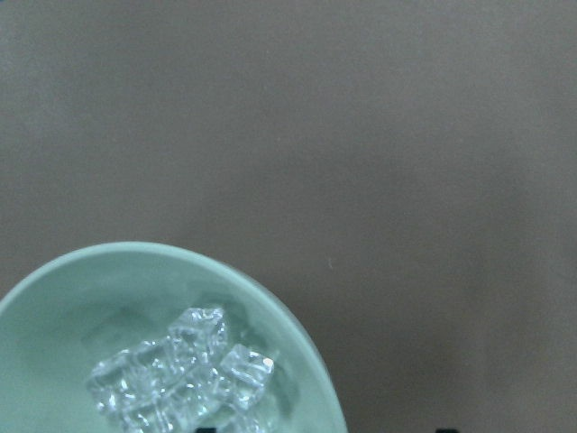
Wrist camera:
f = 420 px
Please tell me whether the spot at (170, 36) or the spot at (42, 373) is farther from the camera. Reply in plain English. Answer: The farther one is the spot at (170, 36).
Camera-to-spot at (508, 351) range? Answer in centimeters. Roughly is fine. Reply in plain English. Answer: Approximately 16 centimetres.
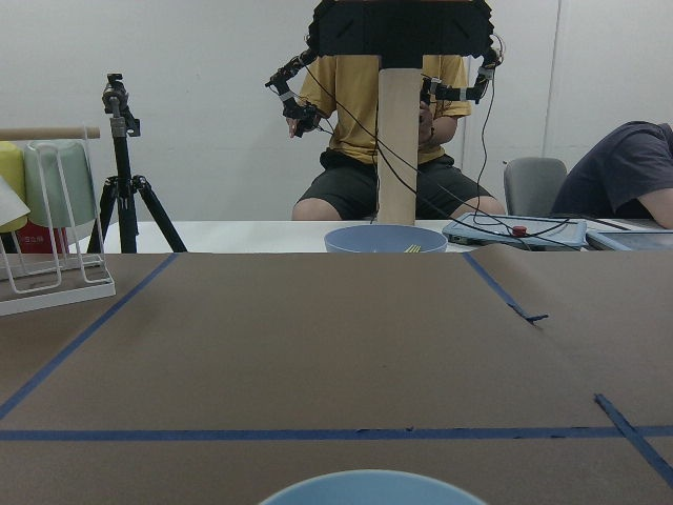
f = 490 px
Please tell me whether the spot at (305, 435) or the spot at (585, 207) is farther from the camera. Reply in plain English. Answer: The farther one is the spot at (585, 207).
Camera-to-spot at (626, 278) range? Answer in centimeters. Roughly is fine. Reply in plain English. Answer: Approximately 58 centimetres.
